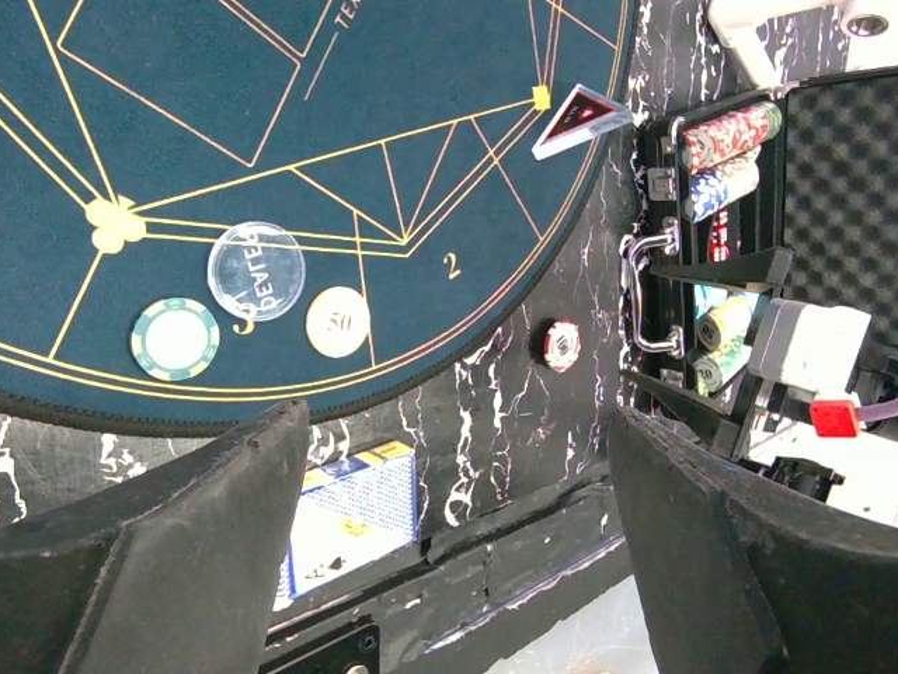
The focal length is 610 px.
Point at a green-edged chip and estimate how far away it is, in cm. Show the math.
Position in the image: (176, 329)
Edge pixels: (175, 298), (175, 379)
Apparent span = 379 − 298 = 81 px
True span ≈ 3.9 cm
Distance = focal length × true span / apparent span = 610 × 3.9 / 81 = 29.4 cm
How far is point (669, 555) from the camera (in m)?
0.11
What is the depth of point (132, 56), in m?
0.26
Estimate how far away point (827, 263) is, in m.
0.67
